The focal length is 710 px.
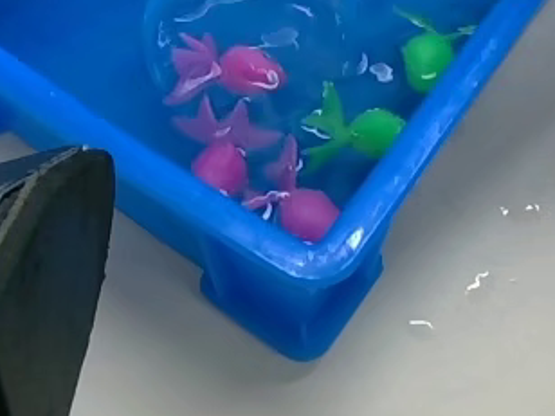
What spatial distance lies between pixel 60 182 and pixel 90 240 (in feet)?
0.048

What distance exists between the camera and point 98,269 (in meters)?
0.094

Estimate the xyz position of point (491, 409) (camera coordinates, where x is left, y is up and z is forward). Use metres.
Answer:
(-0.068, -0.065, 0.224)

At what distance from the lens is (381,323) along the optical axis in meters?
0.238

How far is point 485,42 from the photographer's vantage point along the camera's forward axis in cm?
20.0

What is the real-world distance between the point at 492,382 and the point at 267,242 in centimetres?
10.4

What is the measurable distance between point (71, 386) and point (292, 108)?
17.6 centimetres

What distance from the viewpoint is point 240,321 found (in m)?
0.233

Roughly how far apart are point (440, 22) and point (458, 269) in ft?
0.312

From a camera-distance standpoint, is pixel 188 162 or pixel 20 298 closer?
pixel 20 298

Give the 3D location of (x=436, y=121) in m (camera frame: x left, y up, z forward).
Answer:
(-0.043, 0.023, 0.189)

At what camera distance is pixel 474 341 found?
234 mm

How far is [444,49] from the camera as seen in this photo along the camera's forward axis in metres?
0.249

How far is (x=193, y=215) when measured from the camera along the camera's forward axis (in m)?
0.176

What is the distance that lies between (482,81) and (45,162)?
0.483 feet

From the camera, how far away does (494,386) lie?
0.227 metres

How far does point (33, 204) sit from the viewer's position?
0.071 m

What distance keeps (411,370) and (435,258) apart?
0.040m

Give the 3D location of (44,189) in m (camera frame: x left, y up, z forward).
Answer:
(0.024, 0.002, 0.074)

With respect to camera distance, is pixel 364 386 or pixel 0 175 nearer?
pixel 0 175
